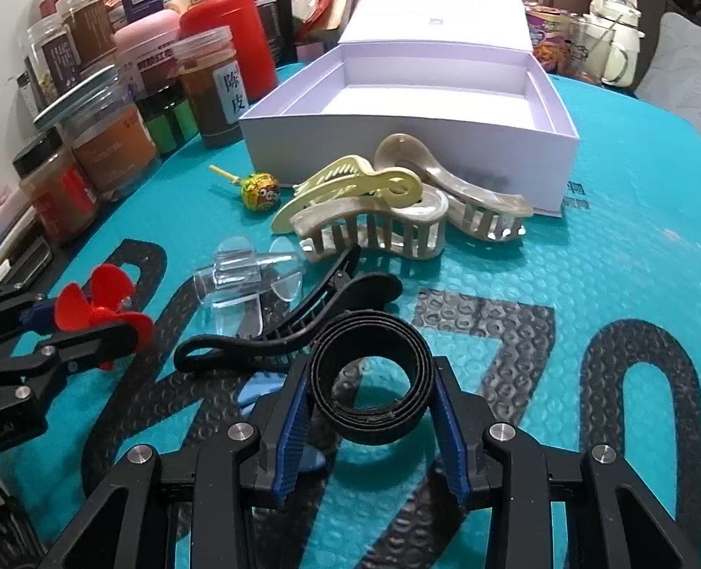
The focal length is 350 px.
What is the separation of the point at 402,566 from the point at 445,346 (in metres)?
0.10

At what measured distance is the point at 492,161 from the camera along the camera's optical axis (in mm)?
181

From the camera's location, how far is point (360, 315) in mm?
116

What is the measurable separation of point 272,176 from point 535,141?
0.17 metres

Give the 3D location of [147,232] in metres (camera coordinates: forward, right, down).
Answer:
(0.241, -0.162, -0.039)

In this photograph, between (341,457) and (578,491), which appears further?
(341,457)

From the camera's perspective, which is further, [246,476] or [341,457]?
[341,457]

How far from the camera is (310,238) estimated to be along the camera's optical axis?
174mm

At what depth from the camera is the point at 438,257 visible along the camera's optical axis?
0.604 feet

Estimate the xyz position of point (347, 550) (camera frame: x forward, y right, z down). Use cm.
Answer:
(10.1, -0.3, 9.7)

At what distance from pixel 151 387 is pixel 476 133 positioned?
22.2 cm

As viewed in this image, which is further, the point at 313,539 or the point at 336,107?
the point at 336,107

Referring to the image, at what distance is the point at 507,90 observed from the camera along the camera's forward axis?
0.32 metres

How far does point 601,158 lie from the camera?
23.0 centimetres

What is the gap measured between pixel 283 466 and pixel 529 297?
0.462 feet

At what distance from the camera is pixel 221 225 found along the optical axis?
0.23 meters

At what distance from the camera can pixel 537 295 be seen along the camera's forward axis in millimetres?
159

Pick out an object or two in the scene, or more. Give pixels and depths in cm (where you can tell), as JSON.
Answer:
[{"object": "black coiled strap", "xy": [370, 376], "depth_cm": 14.7}, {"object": "clear plastic clip", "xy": [249, 283]}, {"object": "black hair clip", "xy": [294, 333], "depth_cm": 14.4}, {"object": "open lilac cardboard box", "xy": [483, 143], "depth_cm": 17.5}]
